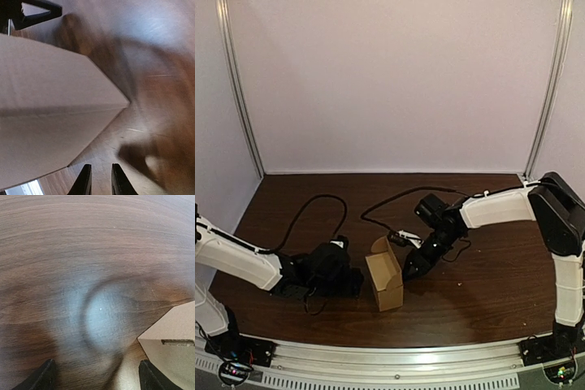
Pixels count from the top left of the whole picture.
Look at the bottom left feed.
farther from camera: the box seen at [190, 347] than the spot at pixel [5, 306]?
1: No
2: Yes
1: No
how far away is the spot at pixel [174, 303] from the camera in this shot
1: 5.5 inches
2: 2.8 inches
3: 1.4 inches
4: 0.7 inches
1: 5.5 inches
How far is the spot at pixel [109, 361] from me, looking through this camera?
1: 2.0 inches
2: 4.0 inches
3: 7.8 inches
2: 4.0 inches
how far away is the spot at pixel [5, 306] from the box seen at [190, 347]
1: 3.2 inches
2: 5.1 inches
2: 5.1 inches
